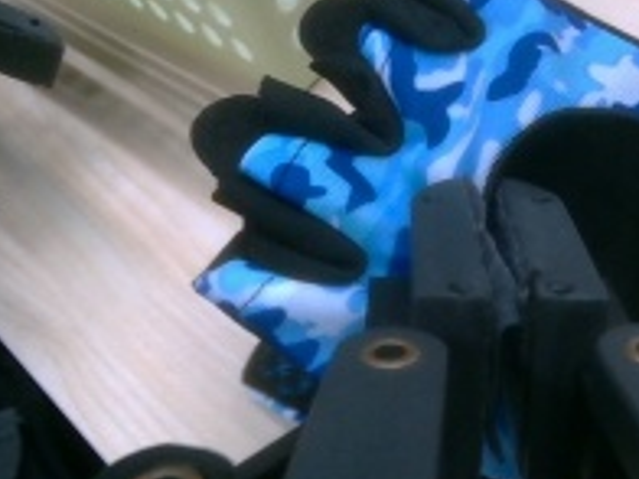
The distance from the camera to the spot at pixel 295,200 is 14.0 centimetres.
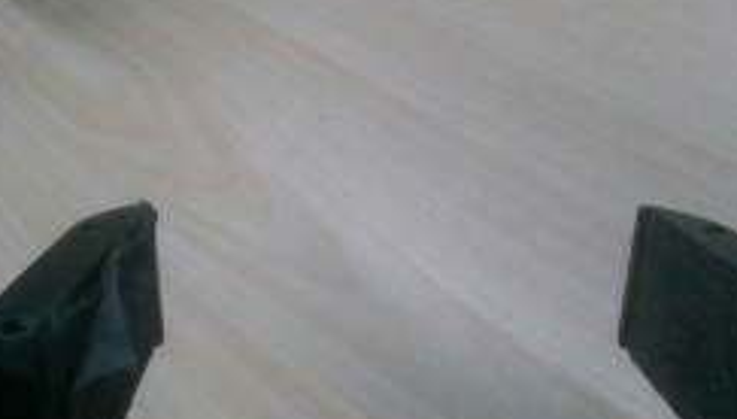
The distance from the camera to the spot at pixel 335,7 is 19.9 centimetres.
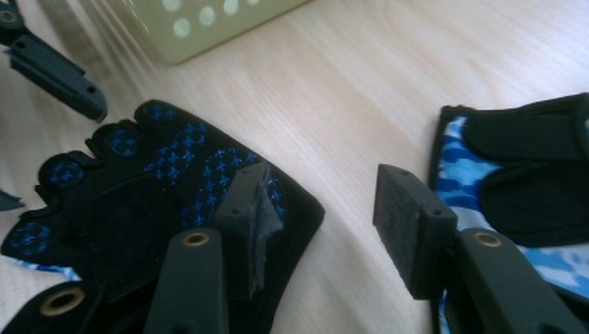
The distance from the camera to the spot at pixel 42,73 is 12.4 centimetres.
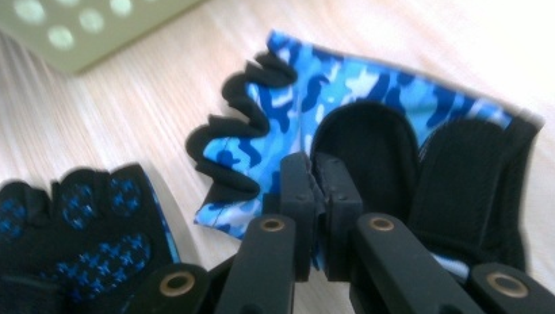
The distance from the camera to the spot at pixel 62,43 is 13.3 centimetres.
